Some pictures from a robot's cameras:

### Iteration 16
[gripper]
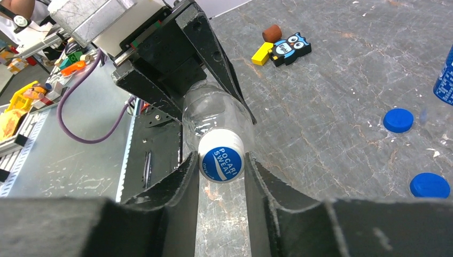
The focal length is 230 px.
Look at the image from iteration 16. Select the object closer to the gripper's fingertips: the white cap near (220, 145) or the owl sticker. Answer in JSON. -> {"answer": "white cap"}
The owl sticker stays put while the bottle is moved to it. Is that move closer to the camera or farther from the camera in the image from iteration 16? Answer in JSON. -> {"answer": "farther"}

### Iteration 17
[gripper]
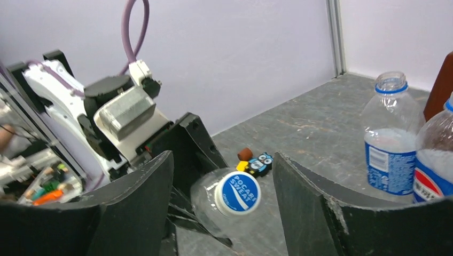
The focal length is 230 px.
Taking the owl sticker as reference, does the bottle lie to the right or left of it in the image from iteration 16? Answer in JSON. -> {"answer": "left"}
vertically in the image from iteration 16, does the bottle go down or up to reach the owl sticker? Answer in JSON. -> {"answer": "up"}
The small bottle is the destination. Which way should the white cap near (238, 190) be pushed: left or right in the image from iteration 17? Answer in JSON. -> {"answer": "right"}
